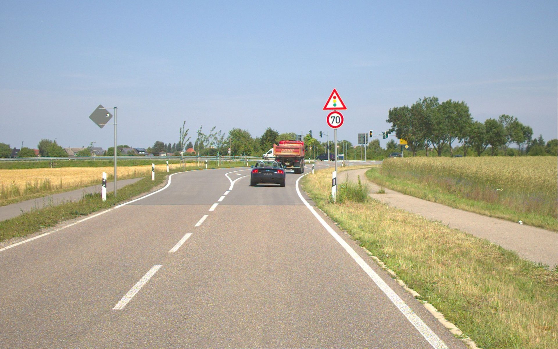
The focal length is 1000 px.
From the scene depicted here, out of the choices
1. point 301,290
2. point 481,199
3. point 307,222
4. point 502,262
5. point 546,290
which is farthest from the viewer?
point 481,199

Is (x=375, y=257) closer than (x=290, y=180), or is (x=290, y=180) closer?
(x=375, y=257)

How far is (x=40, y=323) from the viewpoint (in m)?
9.04

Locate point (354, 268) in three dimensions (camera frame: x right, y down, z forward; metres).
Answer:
(1.04, 1.30, 13.42)

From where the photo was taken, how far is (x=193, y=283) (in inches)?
461

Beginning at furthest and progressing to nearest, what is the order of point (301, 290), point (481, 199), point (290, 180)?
point (290, 180)
point (481, 199)
point (301, 290)

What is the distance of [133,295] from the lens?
1078cm

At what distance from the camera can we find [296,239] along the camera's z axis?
59.3 feet

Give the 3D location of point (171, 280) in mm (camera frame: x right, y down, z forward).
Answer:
(-1272, 1312, 12002)

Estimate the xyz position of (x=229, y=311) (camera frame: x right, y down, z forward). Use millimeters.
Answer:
(-460, 1349, 9638)

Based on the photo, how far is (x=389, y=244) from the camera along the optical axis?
16.9 meters

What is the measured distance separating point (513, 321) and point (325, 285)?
295 centimetres

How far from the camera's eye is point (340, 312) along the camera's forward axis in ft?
31.7

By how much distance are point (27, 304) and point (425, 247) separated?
7798 mm

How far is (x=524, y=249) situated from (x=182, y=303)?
10.8 meters

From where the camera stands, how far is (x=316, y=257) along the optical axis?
48.6 ft

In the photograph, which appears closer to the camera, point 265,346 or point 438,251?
point 265,346

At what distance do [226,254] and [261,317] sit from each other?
227 inches

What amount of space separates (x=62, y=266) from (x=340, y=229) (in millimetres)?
7929

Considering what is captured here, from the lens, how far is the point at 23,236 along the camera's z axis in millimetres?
18914

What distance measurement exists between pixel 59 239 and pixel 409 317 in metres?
10.1

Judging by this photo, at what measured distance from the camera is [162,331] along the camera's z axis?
28.1ft

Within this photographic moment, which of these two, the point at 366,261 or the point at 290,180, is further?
the point at 290,180
